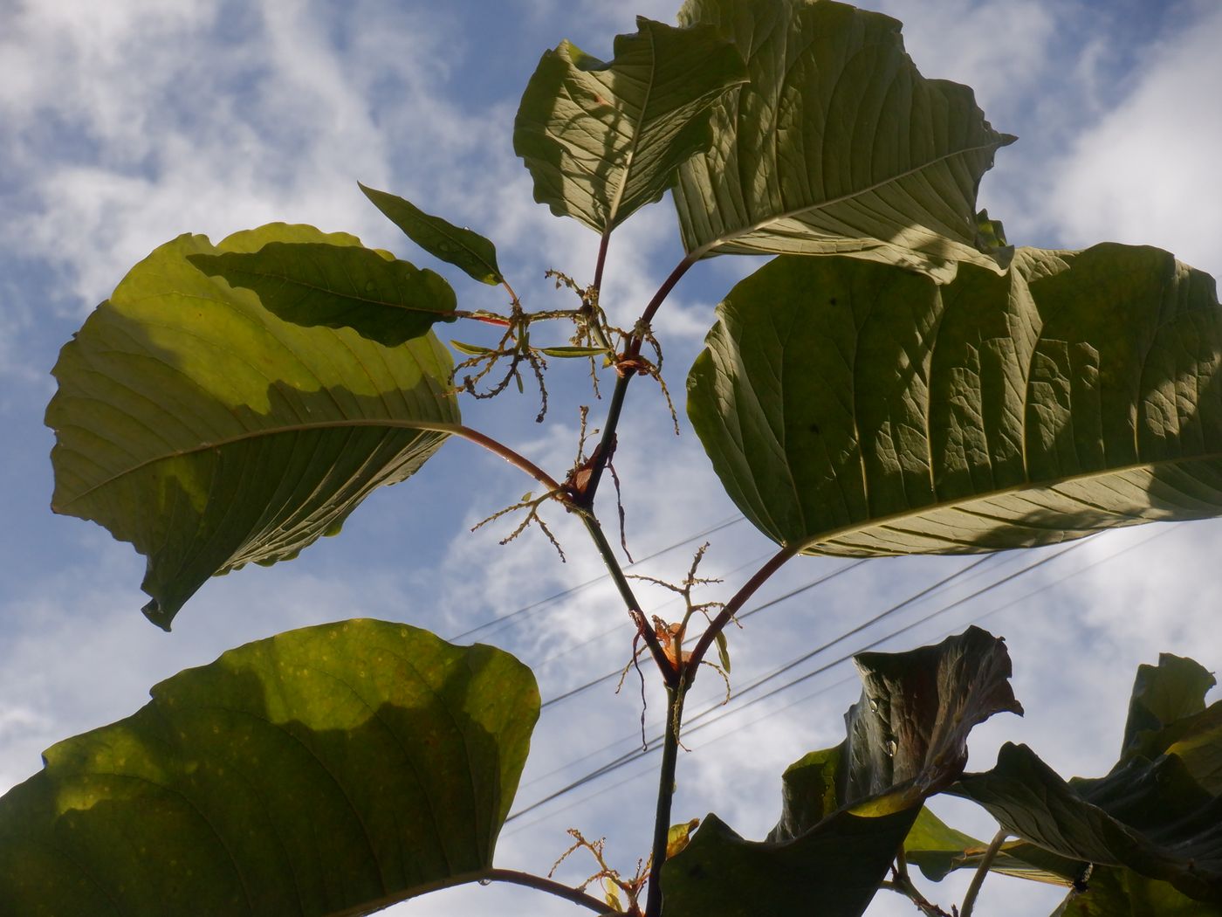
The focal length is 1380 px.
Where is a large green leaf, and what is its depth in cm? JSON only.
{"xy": [229, 418], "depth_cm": 58.8}
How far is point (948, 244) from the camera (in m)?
0.535
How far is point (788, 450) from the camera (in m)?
0.555
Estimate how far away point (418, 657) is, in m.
0.535
